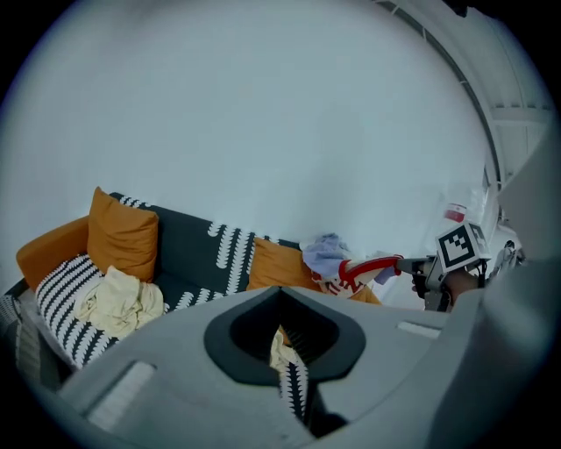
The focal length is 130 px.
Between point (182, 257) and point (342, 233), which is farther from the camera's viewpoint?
point (342, 233)

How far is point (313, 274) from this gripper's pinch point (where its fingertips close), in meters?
0.360

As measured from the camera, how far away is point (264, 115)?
443 millimetres

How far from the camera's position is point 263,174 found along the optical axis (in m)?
0.523

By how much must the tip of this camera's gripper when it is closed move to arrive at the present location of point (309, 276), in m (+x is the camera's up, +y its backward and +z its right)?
(-0.142, -0.336, 0.100)

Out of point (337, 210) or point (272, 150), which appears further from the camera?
point (337, 210)

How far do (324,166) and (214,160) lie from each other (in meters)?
0.465

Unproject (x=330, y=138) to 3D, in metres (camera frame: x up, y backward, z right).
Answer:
(0.349, -0.483, 0.212)

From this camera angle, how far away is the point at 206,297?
504 mm

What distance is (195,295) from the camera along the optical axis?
492mm

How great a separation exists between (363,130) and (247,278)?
850 millimetres

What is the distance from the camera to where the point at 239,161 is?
19.70 inches

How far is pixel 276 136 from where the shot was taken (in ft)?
1.557

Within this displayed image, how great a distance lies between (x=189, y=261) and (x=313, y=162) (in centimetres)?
69.0

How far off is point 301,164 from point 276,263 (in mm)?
402

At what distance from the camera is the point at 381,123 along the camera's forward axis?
45.3 centimetres

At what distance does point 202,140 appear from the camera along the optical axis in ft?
1.506

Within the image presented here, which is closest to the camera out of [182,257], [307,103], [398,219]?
[307,103]

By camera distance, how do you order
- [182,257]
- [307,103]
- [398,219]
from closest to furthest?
1. [307,103]
2. [182,257]
3. [398,219]

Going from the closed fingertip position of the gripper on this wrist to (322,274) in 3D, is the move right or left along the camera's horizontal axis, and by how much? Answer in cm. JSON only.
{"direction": "right", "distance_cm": 12.6}

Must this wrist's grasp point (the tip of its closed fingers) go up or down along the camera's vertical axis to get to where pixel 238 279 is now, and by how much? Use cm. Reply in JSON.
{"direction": "down", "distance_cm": 20.2}

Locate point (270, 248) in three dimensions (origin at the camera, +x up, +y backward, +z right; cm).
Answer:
(-9.8, -48.1, -3.4)

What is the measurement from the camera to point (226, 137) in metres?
0.463

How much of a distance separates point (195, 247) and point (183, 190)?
26.6 cm

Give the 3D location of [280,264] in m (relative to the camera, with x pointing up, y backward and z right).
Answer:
(-0.148, -0.451, 0.002)

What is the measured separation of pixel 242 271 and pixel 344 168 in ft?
2.081

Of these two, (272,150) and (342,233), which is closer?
(272,150)
